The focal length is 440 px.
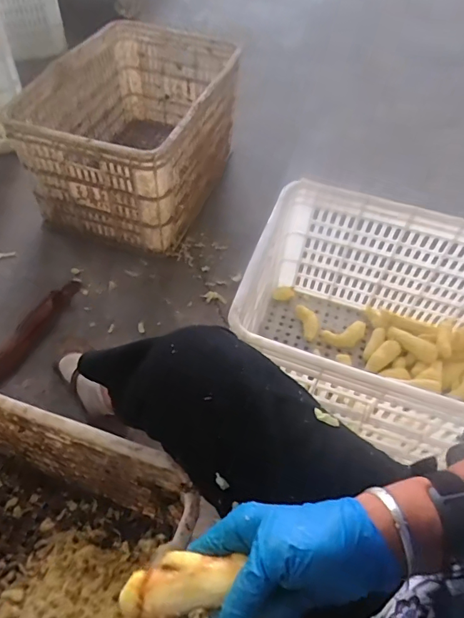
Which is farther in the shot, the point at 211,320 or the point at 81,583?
the point at 211,320

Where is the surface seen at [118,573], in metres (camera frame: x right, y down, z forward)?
(-0.159, 0.369, 0.631)

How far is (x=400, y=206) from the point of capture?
0.75 metres

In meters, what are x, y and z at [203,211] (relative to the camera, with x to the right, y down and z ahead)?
(-0.070, -0.240, 1.074)

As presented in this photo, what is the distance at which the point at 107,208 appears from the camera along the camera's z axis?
94.3 cm

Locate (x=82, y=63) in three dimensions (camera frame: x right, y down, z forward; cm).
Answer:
(-35.8, -58.9, 103.8)

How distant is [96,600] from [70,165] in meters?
0.74

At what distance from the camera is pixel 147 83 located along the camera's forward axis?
122.9cm

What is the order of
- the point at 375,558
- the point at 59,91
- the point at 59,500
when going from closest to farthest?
the point at 375,558
the point at 59,500
the point at 59,91

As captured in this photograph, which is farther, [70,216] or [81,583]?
[70,216]

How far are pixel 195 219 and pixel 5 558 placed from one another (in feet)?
2.44

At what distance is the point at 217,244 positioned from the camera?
1.06m

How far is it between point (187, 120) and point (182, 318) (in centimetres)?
40.0

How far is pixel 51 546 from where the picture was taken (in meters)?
0.66

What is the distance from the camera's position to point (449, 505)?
0.980 feet

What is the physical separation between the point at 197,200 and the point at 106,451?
2.315ft

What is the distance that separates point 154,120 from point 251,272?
0.86 meters

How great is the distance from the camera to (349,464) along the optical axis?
0.39m

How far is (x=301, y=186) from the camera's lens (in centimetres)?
75.9

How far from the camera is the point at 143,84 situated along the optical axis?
1233 mm

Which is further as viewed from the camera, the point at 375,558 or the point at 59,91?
the point at 59,91

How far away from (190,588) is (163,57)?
48.48 inches

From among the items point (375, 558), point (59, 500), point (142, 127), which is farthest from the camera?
point (142, 127)
